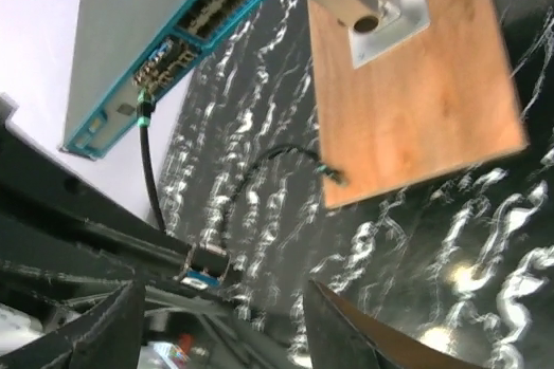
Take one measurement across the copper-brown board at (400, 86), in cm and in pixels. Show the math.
Real size ≈ 22.8 cm
Opposite edges: (317, 105), (508, 63)
Size in the image = sqrt((508 - 317)^2 + (105 - 63)^2) = 196 px
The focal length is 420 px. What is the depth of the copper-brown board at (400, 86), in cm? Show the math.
Distance from the camera = focal length * real size / size in the image = 420 * 22.8 / 196 = 48.9 cm
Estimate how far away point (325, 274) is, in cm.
53.4
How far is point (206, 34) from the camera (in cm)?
29.7
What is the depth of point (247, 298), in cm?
63.9
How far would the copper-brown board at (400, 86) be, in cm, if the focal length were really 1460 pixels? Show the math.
Distance from the camera = focal length * real size / size in the image = 1460 * 22.8 / 196 = 169.8 cm
